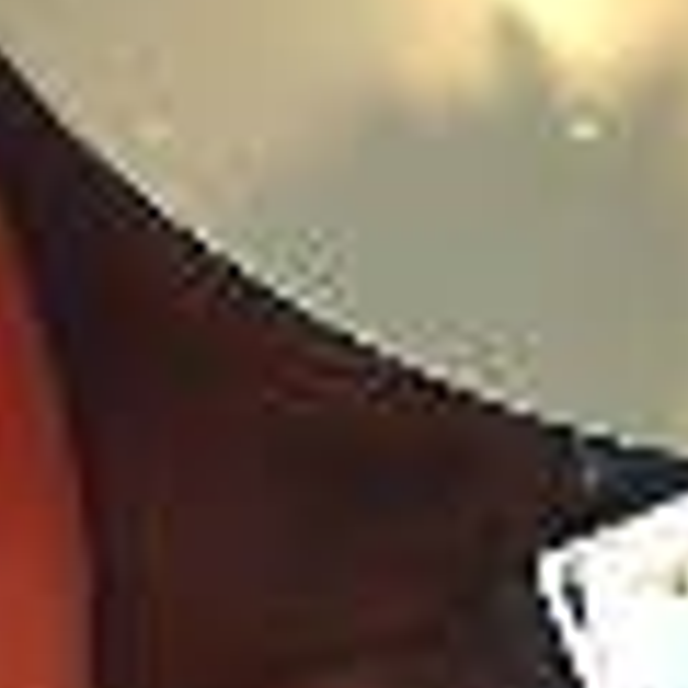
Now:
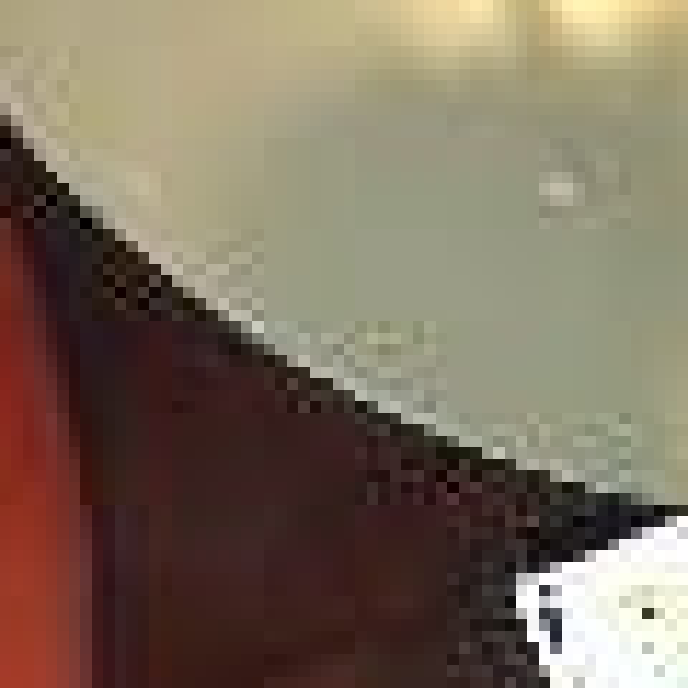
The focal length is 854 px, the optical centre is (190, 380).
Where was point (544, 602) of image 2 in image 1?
[567, 577]
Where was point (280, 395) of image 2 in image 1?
[280, 402]
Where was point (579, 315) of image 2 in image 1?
[596, 280]
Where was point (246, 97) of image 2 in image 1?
[259, 64]
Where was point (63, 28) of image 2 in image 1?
out of view
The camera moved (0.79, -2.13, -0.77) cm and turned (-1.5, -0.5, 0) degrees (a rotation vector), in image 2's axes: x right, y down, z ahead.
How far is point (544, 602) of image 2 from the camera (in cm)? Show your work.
In image 1: (567, 577)
Lens distortion: too large to triangulate
Depth ≈ 40.7 cm
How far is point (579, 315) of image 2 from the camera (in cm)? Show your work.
In image 1: (596, 280)
Lens distortion: too large to triangulate
Depth ≈ 31.5 cm
